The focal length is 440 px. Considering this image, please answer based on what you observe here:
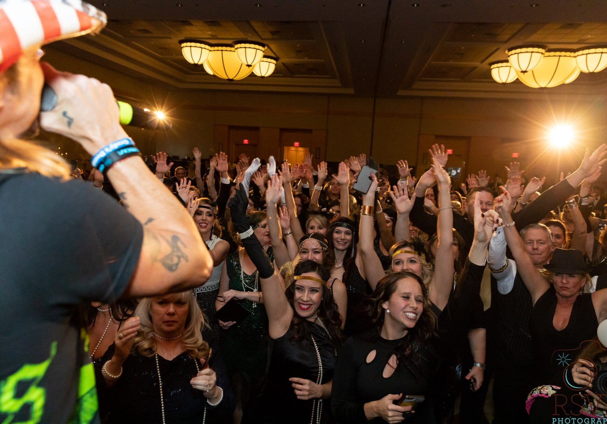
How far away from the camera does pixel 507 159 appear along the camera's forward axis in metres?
14.9

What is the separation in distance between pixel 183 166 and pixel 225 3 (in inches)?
278

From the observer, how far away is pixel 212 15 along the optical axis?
23.1 feet

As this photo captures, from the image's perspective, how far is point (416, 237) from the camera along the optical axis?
4207 mm

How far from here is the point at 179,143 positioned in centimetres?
1627

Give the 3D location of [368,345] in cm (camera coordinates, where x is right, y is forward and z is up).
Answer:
(34, 232, -71)

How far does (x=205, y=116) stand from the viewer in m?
16.0

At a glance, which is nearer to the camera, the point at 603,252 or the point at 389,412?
the point at 389,412

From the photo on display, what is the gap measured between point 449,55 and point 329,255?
8.60 metres

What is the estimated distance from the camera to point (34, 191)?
66 cm

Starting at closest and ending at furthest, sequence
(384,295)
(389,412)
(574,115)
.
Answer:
(389,412) < (384,295) < (574,115)

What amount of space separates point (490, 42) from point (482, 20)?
2.84 metres

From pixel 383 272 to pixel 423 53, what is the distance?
7.69m

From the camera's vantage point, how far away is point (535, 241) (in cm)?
335

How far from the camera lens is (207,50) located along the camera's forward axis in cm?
848

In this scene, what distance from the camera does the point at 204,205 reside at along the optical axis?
402 centimetres

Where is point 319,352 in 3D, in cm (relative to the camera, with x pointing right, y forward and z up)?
(9, 245, -79)

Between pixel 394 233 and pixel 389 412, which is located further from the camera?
pixel 394 233

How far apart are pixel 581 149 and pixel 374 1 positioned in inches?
456

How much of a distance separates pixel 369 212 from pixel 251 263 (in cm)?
108

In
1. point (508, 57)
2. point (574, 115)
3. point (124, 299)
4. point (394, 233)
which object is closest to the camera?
point (124, 299)

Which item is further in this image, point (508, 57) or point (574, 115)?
point (574, 115)

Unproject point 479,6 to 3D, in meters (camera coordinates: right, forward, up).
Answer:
(2.48, 6.14, 2.90)
